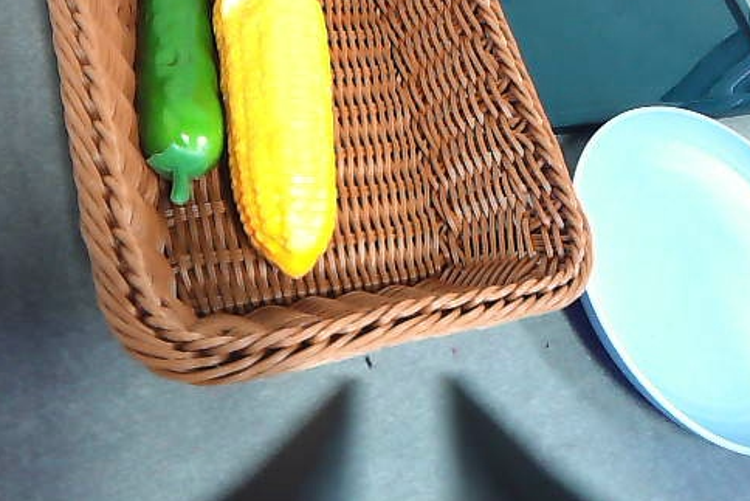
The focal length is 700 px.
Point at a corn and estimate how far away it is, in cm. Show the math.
Location: (271, 36)
Edges: (228, 126), (331, 114)
Apparent span = sqrt((331 - 228)**2 + (126 - 114)**2) = 104 px
Physical span ~ 4.2 cm
Distance from the camera = focal length * physical span / apparent span = 700 * 4.2 / 104 = 28.3 cm
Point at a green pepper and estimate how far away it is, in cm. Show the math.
Location: (182, 126)
Edges: (140, 30), (210, 26)
Apparent span = sqrt((210 - 140)**2 + (30 - 26)**2) = 70 px
Physical span ~ 2.8 cm
Distance from the camera = focal length * physical span / apparent span = 700 * 2.8 / 70 = 28.0 cm
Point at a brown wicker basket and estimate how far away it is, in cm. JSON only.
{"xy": [461, 234], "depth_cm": 33.7}
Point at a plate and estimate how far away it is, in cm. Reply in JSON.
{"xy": [719, 301], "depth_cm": 40.9}
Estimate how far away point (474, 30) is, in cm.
34.6
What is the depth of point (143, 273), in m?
0.22
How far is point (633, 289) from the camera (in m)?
0.38
